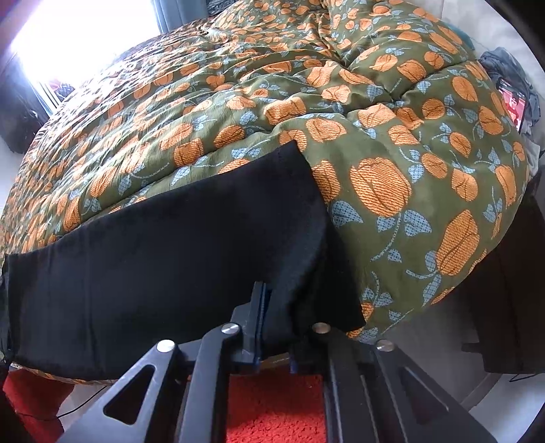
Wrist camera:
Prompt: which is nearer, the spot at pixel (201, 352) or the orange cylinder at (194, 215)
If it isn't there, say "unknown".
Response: unknown

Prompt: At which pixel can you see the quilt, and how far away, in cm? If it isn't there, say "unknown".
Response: (375, 142), 15.4 cm

